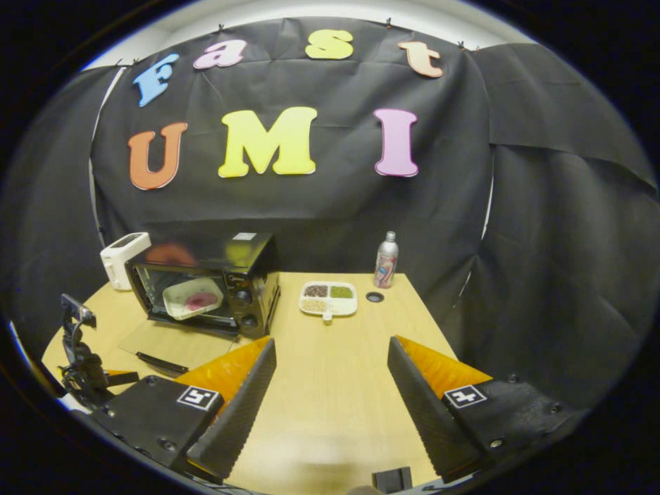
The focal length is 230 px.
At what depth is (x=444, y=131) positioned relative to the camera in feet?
2.18

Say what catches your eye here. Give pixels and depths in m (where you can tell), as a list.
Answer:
- plate (178,295)
- divided snack tray (328,298): 0.603 m
- oven (252,277): 0.403 m
- dark cap (374,297): 0.629 m
- small bottle (386,260): 0.647 m

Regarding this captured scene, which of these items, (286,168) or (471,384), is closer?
(471,384)

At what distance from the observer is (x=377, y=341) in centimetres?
45.5

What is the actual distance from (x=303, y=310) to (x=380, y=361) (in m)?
0.24

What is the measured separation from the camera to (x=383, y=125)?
2.177 feet

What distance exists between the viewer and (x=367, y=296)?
633 mm

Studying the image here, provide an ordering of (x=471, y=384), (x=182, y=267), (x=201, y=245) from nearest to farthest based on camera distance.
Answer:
(x=471, y=384) → (x=182, y=267) → (x=201, y=245)

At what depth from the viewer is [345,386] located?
33.6cm

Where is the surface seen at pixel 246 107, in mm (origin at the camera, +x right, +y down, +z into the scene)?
(-307, -596, 634)

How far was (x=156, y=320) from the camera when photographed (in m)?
0.42

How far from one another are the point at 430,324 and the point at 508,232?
0.52 meters

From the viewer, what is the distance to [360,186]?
0.74 metres

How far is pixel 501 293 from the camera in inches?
26.06

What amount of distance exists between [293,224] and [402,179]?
427 mm

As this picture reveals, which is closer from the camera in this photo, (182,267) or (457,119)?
(182,267)

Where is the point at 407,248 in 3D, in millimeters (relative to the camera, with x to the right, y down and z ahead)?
(294, 2, 816)

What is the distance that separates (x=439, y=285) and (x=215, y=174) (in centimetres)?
102.6
